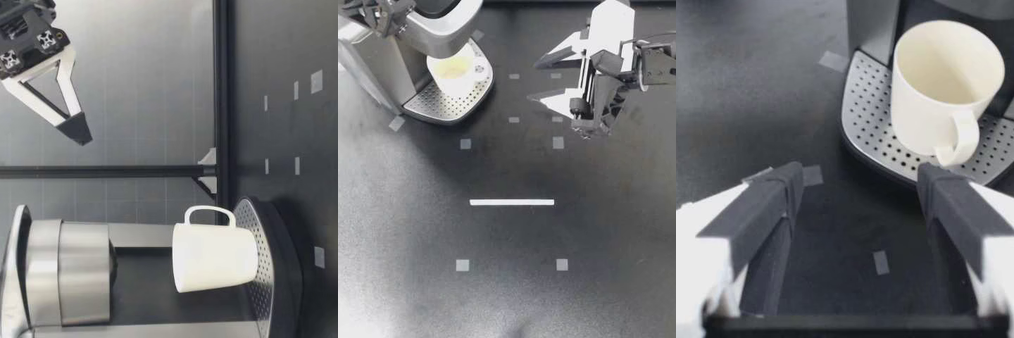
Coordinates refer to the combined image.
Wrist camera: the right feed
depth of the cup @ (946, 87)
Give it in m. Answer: The depth is 0.39 m.
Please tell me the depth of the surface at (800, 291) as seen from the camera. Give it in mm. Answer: About 357 mm from the camera.
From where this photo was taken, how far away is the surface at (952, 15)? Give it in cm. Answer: Its depth is about 34 cm.
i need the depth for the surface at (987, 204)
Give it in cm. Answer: Roughly 8 cm.
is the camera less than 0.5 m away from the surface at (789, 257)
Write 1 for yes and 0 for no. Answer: 1
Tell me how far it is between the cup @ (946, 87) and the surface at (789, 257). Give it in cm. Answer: 20 cm
